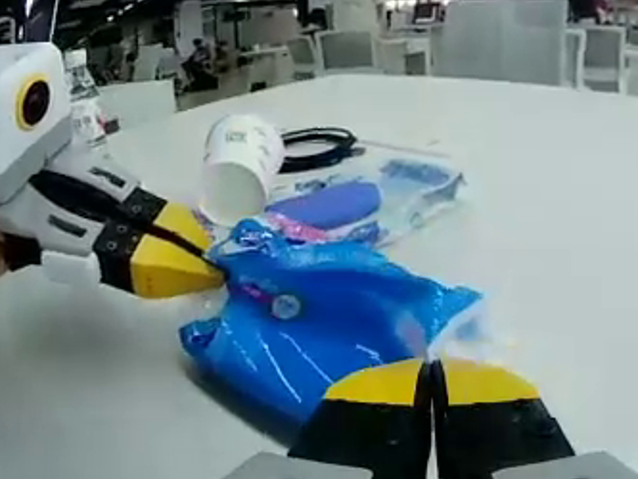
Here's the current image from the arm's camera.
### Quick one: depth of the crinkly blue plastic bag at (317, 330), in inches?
The camera is separated from the crinkly blue plastic bag at (317, 330) by 6.6 inches.

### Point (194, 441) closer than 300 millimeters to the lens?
Yes

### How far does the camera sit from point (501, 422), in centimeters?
Point (501, 422) lies at roughly 7.3 centimeters from the camera.

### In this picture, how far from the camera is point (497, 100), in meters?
Looking through the camera, point (497, 100) is about 0.661 meters away.

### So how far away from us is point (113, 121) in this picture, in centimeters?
From where the picture was taken, point (113, 121) is about 200.1 centimeters away.

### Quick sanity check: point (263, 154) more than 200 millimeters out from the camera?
Yes

